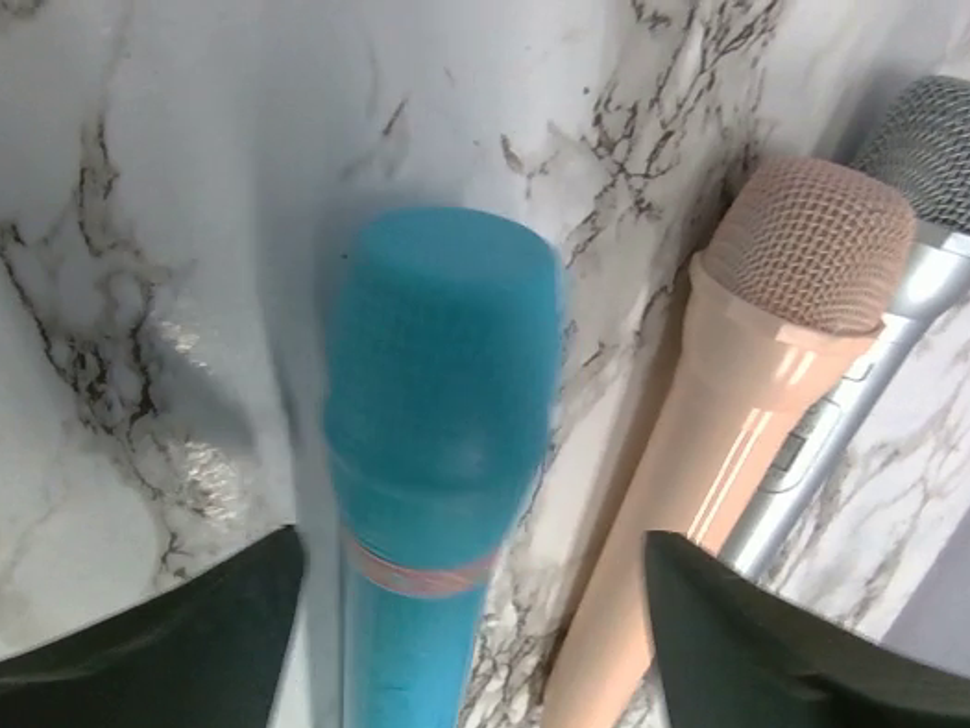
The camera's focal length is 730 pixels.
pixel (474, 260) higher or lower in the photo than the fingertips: higher
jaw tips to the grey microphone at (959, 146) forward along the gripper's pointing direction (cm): 9
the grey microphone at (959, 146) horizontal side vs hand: right
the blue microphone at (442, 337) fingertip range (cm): 5
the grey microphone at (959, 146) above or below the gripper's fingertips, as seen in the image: above
